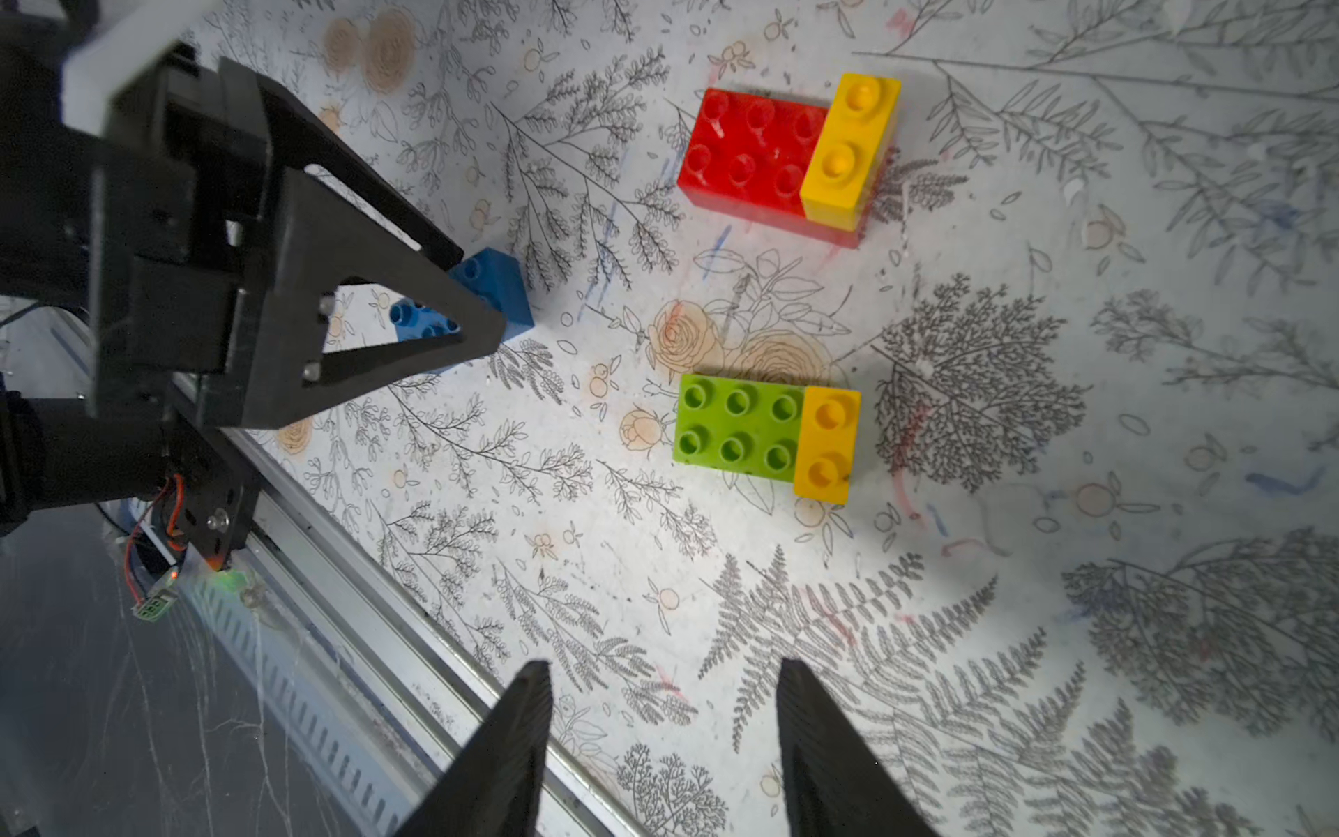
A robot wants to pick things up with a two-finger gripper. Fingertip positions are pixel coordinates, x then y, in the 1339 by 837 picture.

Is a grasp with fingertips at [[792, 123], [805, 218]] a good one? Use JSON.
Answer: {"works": false, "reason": "too_narrow"}

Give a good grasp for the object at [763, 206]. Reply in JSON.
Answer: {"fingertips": [[750, 250], [813, 75]]}

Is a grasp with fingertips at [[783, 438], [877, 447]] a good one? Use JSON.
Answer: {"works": true}

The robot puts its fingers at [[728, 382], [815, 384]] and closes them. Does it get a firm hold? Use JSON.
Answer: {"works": false, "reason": "finger_hits_object"}

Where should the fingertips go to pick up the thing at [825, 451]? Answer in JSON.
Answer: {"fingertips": [[773, 431], [891, 449]]}

